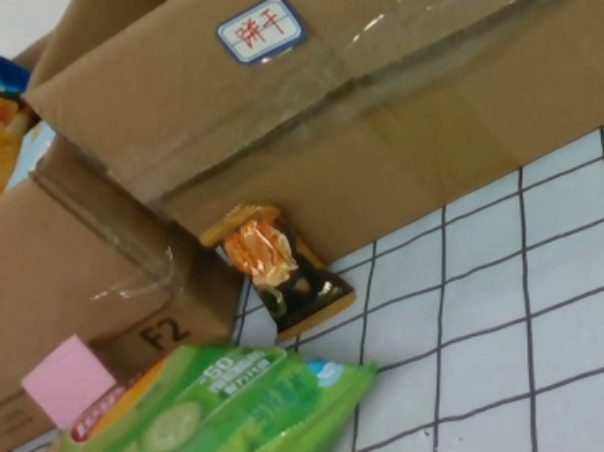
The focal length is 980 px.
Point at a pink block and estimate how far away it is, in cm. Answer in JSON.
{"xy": [69, 381], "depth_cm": 53.9}
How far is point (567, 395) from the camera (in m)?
0.41
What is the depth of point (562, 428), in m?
0.40
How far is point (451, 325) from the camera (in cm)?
47.8
